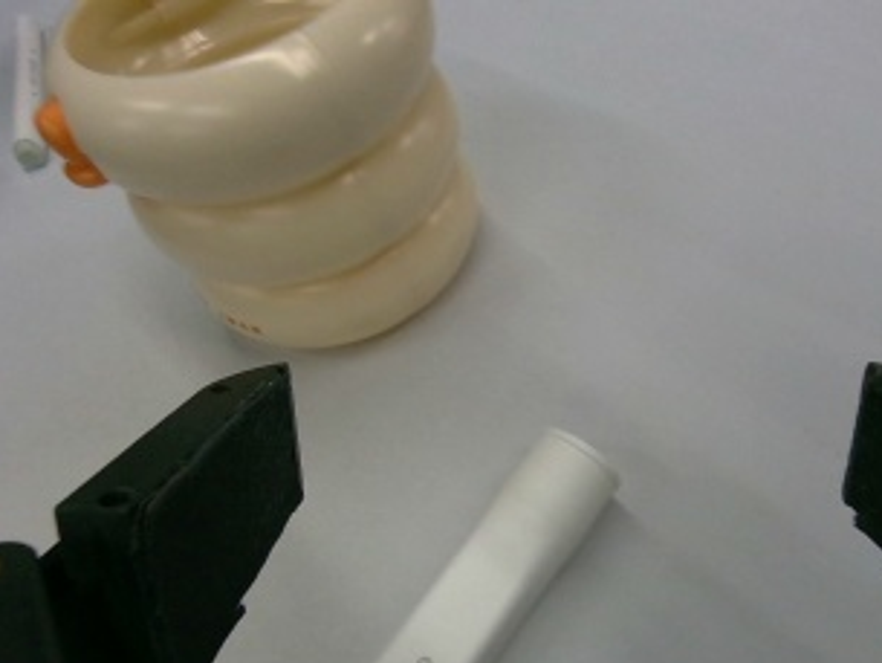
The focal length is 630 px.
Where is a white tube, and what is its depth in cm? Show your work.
Pixel: (435, 661)
Edge pixels: (455, 557), (528, 610)
Span in pixels = sqrt((528 - 455)^2 + (610 - 557)^2) = 90 px
Real span: about 2.2 cm
Distance = focal length * real span / span in pixels = 630 * 2.2 / 90 = 15.4 cm
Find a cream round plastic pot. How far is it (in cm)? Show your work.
Pixel: (227, 123)
Edge pixels: (62, 102), (412, 102)
Span in pixels = 412 - 62 = 350 px
Real span: about 8.0 cm
Distance = focal length * real span / span in pixels = 630 * 8.0 / 350 = 14.4 cm
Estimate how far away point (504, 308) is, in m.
0.214
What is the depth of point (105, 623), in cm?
6.1
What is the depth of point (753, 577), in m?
0.157
